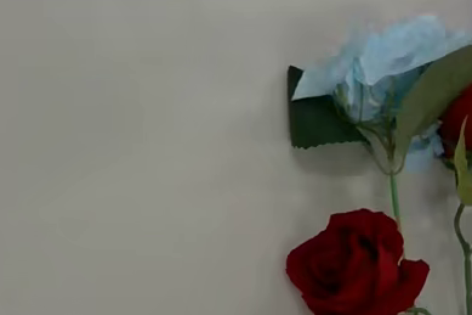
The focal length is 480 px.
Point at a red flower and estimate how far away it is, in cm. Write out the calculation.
Location: (359, 271)
Edges: (312, 309), (402, 237)
Size in the image = sqrt((402 - 312)^2 + (309 - 237)^2) = 115 px
Physical size ≈ 7.9 cm
Distance from the camera = focal length * physical size / size in the image = 480 * 7.9 / 115 = 33.0 cm
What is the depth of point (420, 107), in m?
0.354
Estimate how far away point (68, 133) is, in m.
0.322
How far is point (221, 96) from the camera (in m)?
0.371
